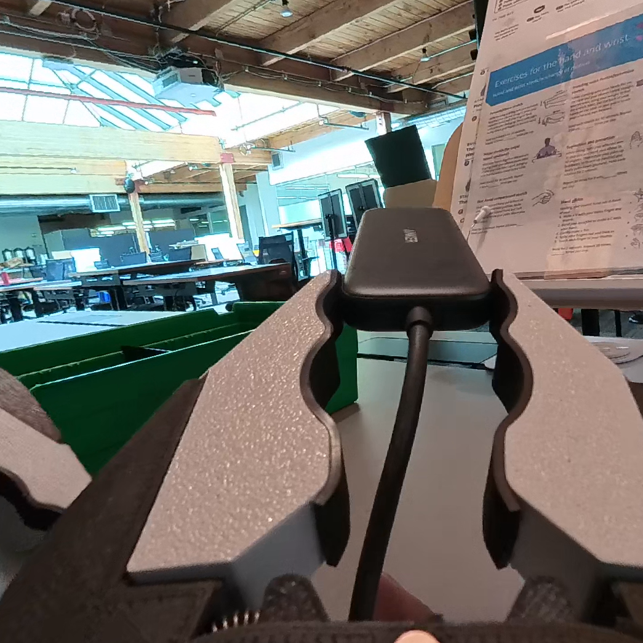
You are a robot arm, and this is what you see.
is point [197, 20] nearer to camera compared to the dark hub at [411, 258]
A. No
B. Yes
A. No

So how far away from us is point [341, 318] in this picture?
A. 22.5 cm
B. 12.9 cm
B. 12.9 cm

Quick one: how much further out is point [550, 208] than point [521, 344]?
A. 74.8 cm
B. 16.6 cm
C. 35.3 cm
C. 35.3 cm

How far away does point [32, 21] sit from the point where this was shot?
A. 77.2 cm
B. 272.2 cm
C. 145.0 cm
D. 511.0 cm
D. 511.0 cm

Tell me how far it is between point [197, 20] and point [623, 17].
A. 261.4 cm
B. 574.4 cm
B. 574.4 cm

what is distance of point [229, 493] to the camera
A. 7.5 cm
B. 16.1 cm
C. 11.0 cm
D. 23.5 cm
A. 7.5 cm

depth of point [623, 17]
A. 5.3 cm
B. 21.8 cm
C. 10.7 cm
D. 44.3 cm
D. 44.3 cm

